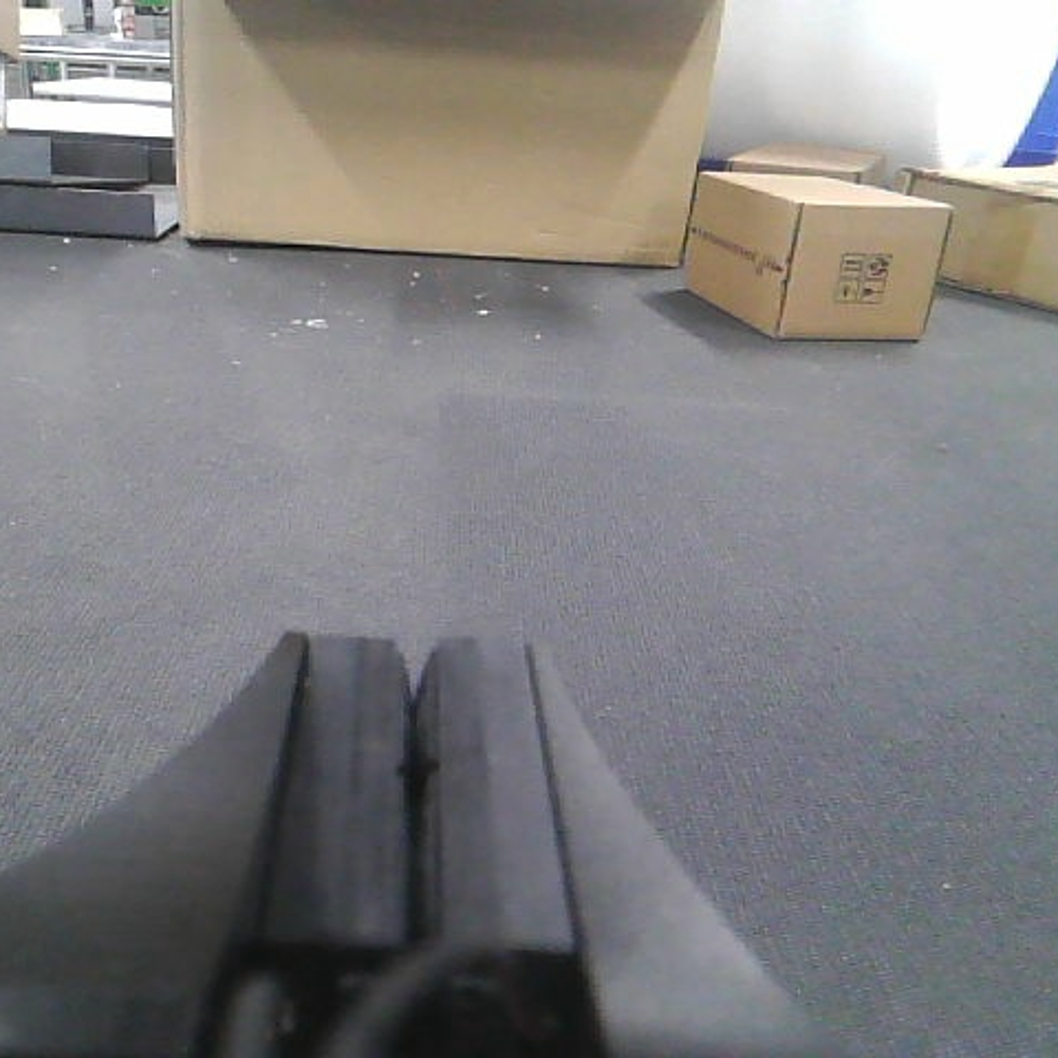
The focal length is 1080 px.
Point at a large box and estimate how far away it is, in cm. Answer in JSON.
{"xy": [448, 126], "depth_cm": 90.9}
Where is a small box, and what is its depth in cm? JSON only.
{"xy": [801, 254], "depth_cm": 73.4}
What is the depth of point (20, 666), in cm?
35.3
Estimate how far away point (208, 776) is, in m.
0.09
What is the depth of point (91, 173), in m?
1.17
